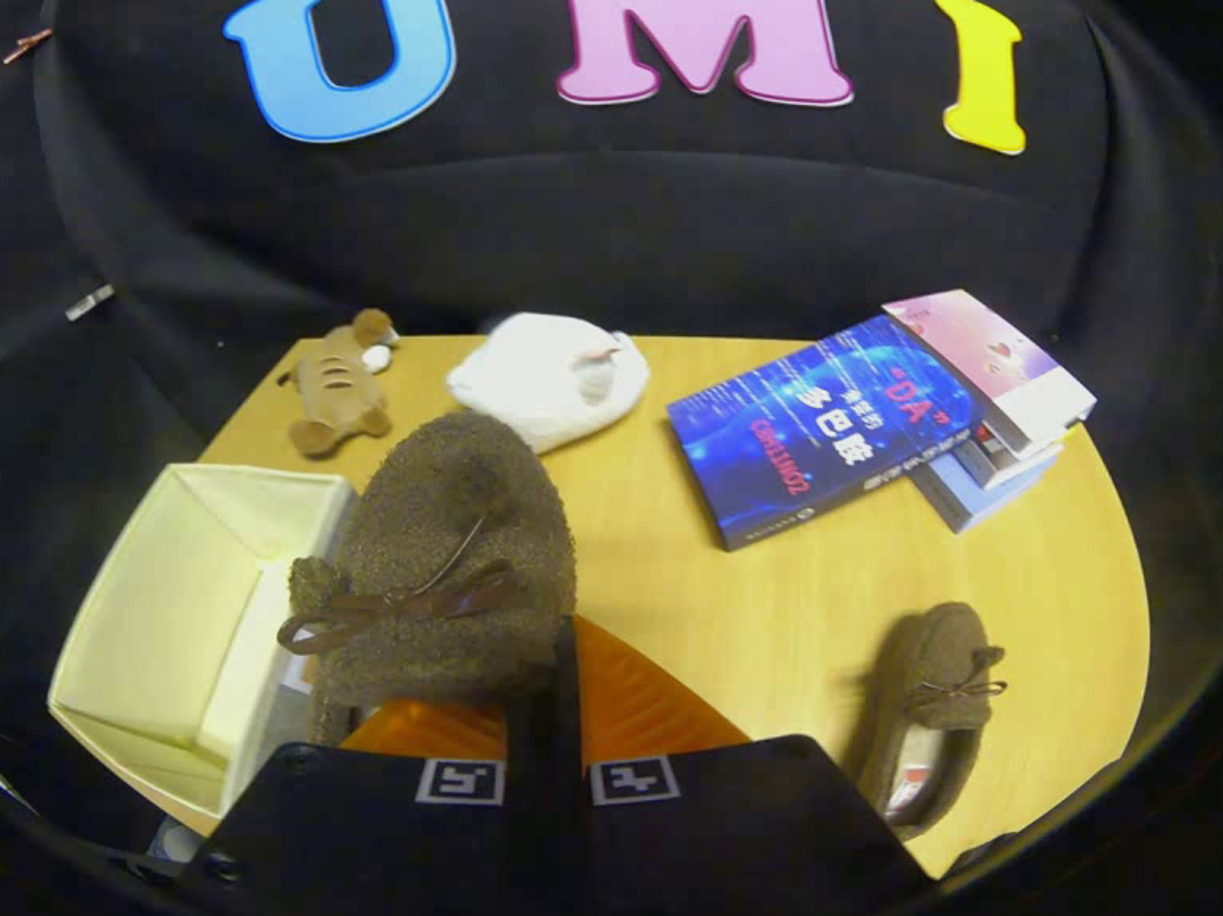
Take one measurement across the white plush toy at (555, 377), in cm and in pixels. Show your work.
Physical size ≈ 15.4 cm
Opposite edges: (488, 334), (619, 418)
Size in pixels = √((619 − 488)² + (418 − 334)²) = 156 px
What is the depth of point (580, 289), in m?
0.695
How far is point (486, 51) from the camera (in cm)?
46.2
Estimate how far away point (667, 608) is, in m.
0.371
